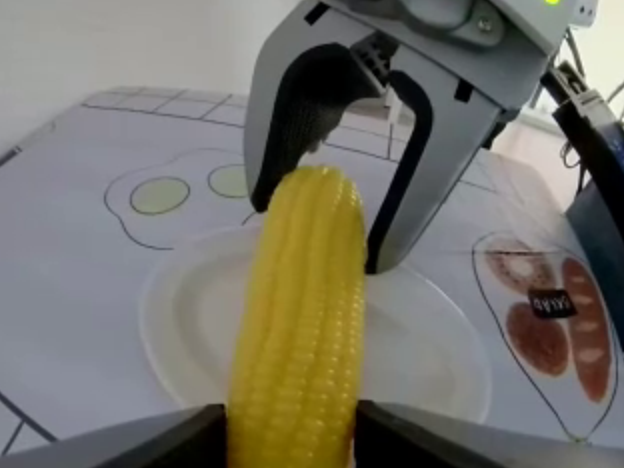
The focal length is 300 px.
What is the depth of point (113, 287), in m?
0.16
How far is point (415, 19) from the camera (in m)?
0.09
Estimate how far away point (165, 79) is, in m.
0.50
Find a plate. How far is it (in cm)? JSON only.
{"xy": [433, 355], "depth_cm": 14.2}
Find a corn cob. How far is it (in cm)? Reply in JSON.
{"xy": [305, 325], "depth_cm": 10.1}
